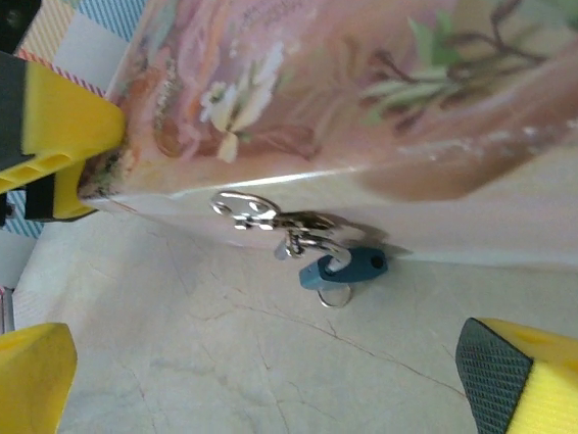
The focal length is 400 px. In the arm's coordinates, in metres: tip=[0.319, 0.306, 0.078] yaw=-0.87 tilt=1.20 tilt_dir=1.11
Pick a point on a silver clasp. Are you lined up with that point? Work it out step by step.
Silver clasp: pixel (275, 218)
Spot straight below the gripper: (409, 371)
Offset right in the image ≈ 0.006 m (measured in the arm's xy plane; from this camera angle, the point appears left of the landing spot)
Offset up in the image ≈ 0.029 m
Image right, in the arm's axes = (cos(yaw), sin(yaw)) = (cos(-0.87), sin(-0.87)) = (0.645, -0.764)
Image up, in the arm's axes = (-sin(yaw), cos(yaw)) = (0.764, 0.645)
Move = offset right · image right + offset up · image up = 0.006 · (0.645, -0.764) + 0.029 · (0.764, 0.645) = (0.026, 0.014) m
Target = tip + move = (0.319, 0.306) + (0.026, 0.014) = (0.345, 0.320) m
Distance to move = √(0.026² + 0.014²) = 0.030 m
Lined up (within 0.02 m)? 0.030 ≥ 0.02, so no
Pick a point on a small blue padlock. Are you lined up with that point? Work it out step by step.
Small blue padlock: pixel (347, 270)
Spot straight below the gripper: (409, 371)
Offset right in the image ≈ -0.001 m
Offset up in the image ≈ 0.028 m
Image right, in the arm's axes = (cos(yaw), sin(yaw)) = (cos(-0.87), sin(-0.87)) = (0.645, -0.764)
Image up, in the arm's axes = (-sin(yaw), cos(yaw)) = (0.764, 0.645)
Move = offset right · image right + offset up · image up = -0.001 · (0.645, -0.764) + 0.028 · (0.764, 0.645) = (0.021, 0.019) m
Target = tip + move = (0.319, 0.306) + (0.021, 0.019) = (0.340, 0.325) m
Distance to move = √(0.021² + 0.019²) = 0.028 m
Lined up (within 0.02 m)? 0.028 ≥ 0.02, so no
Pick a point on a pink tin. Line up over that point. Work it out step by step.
Pink tin: pixel (327, 77)
Spot straight below the gripper: (409, 371)
Offset right in the image ≈ 0.038 m (measured in the arm's xy plane; from this camera angle, the point appears left of the landing spot)
Offset up in the image ≈ 0.042 m
Image right, in the arm's axes = (cos(yaw), sin(yaw)) = (cos(-0.87), sin(-0.87)) = (0.645, -0.764)
Image up, in the arm's axes = (-sin(yaw), cos(yaw)) = (0.764, 0.645)
Move = offset right · image right + offset up · image up = 0.038 · (0.645, -0.764) + 0.042 · (0.764, 0.645) = (0.057, -0.002) m
Target = tip + move = (0.319, 0.306) + (0.057, -0.002) = (0.376, 0.304) m
Distance to move = √(0.057² + (-0.002)²) = 0.057 m
Lined up before moving (within 0.02 m)? 0.057 ≥ 0.02, so no
